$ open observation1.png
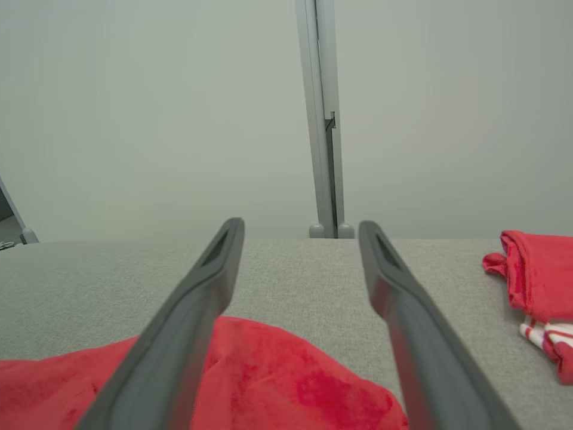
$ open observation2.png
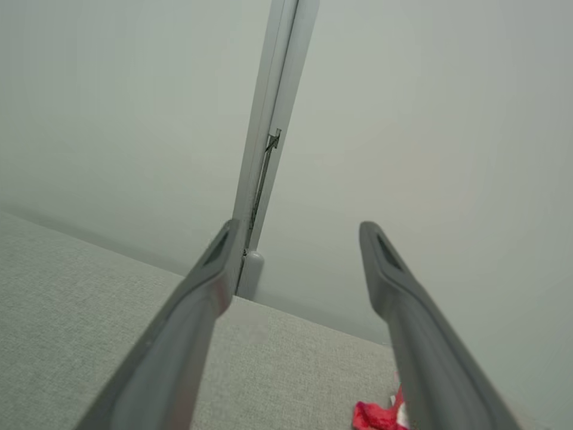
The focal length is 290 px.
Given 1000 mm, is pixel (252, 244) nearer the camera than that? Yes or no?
yes
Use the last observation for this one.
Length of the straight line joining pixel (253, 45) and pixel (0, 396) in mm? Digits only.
480
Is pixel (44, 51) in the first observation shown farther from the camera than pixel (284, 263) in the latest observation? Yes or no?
yes
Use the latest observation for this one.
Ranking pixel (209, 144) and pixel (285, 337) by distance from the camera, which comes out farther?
pixel (209, 144)
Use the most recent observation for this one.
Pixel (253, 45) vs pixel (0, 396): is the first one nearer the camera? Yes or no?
no
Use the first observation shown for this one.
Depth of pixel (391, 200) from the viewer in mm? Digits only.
640
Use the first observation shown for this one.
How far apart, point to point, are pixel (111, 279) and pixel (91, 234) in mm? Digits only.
676
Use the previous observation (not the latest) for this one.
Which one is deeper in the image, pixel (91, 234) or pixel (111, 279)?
pixel (91, 234)
